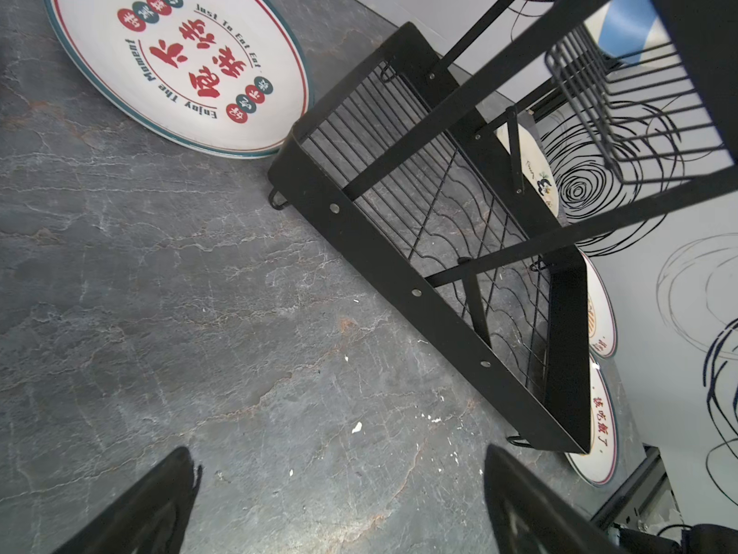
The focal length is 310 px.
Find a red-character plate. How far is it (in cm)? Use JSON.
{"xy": [197, 66], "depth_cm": 26.7}
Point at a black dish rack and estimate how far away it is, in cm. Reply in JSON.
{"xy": [413, 211], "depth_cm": 35.8}
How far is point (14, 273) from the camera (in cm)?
17.4
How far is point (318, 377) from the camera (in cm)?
25.7
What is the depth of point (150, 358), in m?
0.20
